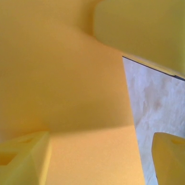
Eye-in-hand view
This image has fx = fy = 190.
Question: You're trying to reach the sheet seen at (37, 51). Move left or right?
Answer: Should be left.

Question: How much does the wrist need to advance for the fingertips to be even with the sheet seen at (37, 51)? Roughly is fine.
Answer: Roughly 0.02 metres.

